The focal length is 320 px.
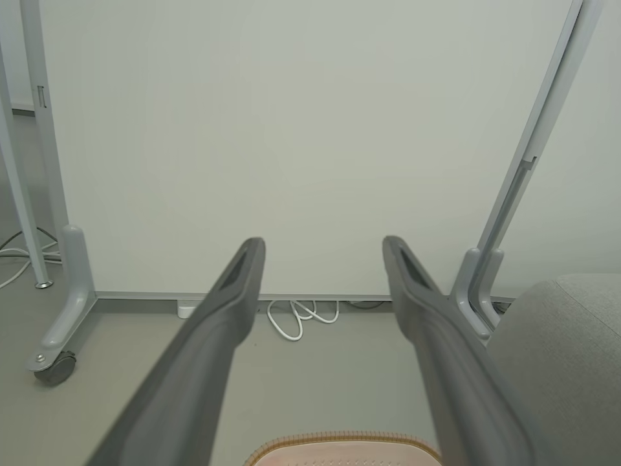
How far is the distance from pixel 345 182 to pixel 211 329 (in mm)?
638

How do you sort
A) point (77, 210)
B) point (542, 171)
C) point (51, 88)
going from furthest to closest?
point (542, 171) > point (77, 210) > point (51, 88)

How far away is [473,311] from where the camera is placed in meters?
0.881

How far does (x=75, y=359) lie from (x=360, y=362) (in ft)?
1.943

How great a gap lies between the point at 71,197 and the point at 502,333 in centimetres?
89.6

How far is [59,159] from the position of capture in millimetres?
604

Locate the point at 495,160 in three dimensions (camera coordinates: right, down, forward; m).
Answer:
(0.437, -0.171, 0.707)

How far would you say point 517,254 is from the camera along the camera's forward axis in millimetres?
856

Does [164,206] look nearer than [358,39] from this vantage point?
No

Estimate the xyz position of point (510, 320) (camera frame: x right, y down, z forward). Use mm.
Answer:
(394, 172, 593)

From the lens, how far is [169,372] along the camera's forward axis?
0.213ft

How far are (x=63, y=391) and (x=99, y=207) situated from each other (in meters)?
0.352

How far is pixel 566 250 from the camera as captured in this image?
0.869 metres

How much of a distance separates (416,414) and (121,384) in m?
0.593

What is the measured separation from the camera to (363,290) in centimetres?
84.3

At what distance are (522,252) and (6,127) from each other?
1.301 metres

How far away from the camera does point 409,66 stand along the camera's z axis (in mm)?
590

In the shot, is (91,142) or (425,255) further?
(425,255)

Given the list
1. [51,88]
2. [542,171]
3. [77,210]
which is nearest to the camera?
[51,88]

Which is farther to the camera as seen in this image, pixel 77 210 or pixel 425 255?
pixel 425 255

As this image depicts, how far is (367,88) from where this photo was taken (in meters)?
0.602

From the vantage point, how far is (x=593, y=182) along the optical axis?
0.764m

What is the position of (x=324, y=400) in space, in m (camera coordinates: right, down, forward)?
(0.030, 0.344, 0.653)
